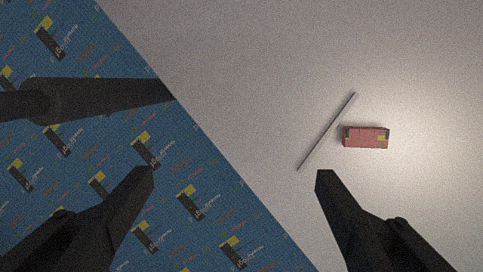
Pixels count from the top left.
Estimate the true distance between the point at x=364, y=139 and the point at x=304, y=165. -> 102 millimeters
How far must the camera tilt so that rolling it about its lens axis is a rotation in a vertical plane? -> 75°
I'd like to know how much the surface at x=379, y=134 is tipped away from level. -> 1°
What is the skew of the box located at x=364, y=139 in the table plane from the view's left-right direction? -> 0°
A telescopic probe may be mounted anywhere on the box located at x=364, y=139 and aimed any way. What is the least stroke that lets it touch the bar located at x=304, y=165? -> 10 millimeters
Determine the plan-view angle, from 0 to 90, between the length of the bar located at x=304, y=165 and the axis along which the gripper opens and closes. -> 59°
